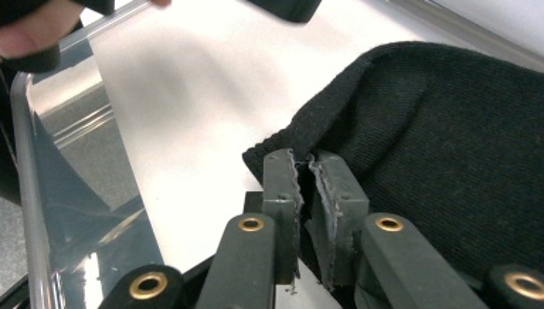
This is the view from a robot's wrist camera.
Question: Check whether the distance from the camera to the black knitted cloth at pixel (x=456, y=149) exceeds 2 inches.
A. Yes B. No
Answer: A

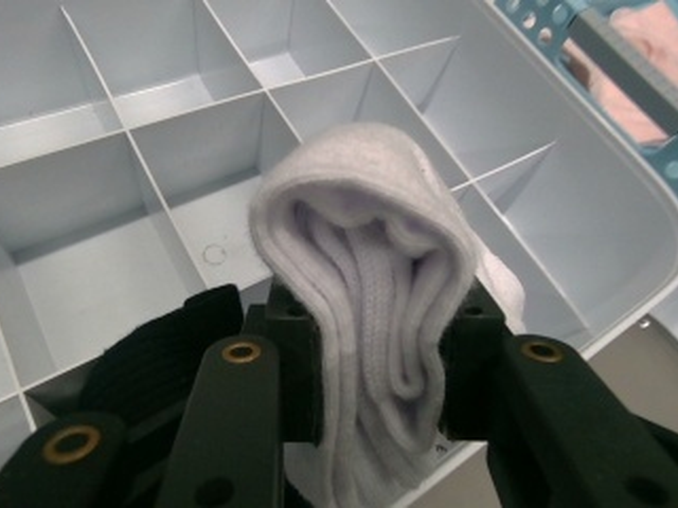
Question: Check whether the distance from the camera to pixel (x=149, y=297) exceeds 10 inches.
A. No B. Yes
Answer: A

